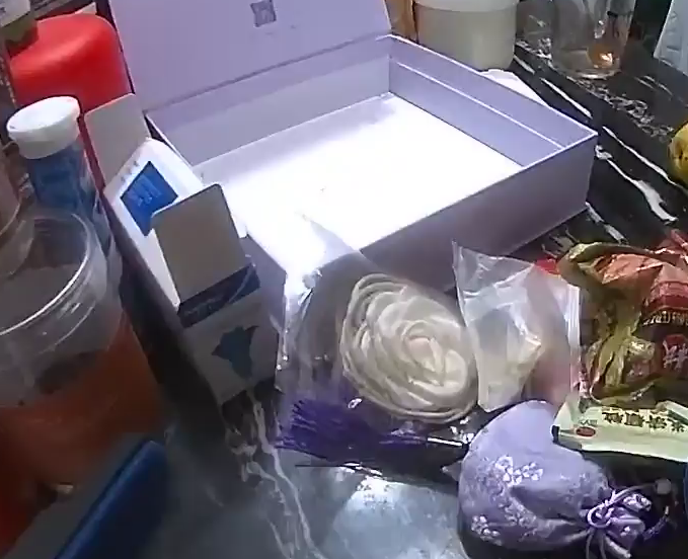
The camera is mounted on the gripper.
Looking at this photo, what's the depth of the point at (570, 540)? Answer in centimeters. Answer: 21.8cm
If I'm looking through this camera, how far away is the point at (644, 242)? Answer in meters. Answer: 0.368m
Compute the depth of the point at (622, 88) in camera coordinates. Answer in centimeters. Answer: 53.3cm
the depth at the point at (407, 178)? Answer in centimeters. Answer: 43.0cm
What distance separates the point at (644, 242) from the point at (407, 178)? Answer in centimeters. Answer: 16.9cm
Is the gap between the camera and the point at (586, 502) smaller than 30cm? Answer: Yes
